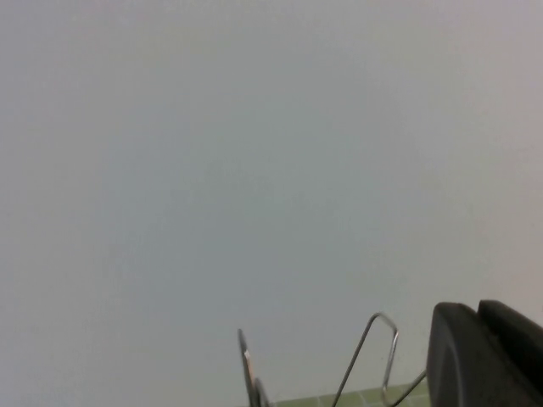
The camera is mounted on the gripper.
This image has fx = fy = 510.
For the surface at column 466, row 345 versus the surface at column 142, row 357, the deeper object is the surface at column 142, row 357.
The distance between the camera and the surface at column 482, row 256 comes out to 592 mm.
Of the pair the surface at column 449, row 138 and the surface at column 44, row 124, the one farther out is the surface at column 449, row 138.
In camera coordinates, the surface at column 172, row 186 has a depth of 485 mm.
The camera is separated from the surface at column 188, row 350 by 531 mm.
